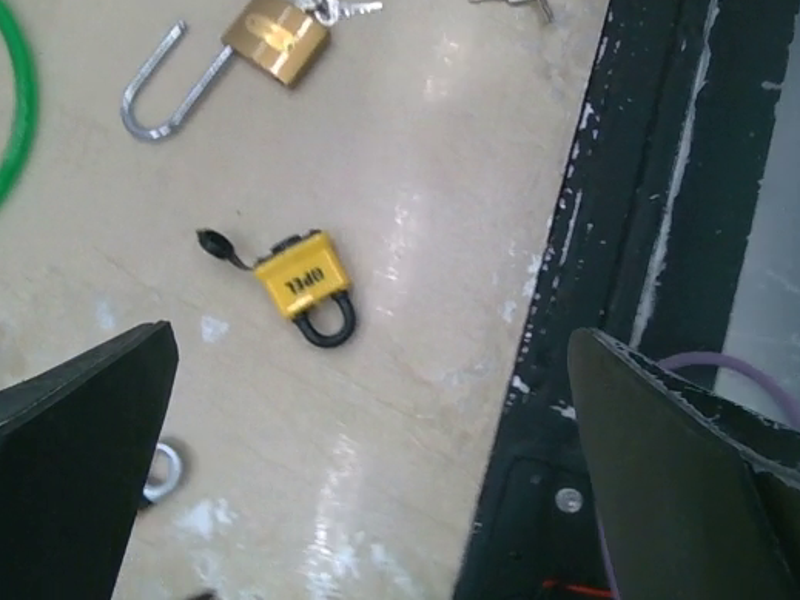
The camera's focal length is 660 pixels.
### If I draw an arrow from the brass padlock near (278, 37) to the gripper, does it point right or left?
right

### Ranked by vertical place in the image, with rank 1 nearest the top edge, which of the brass padlock near (278, 37) or the small yellow padlock near (301, 275) has the higher-numbered rank?
the small yellow padlock

